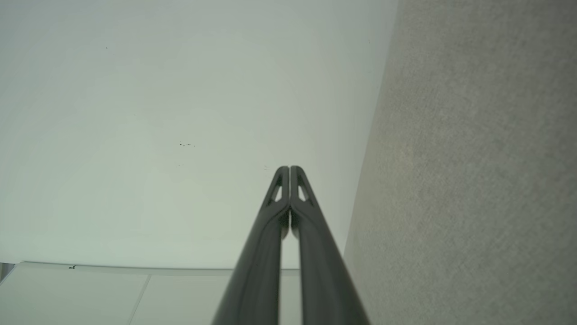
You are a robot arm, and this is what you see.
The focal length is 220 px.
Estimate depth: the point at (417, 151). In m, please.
0.242
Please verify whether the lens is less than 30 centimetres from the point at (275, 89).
no
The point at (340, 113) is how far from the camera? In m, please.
0.624
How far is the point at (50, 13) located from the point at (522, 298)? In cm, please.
91.4
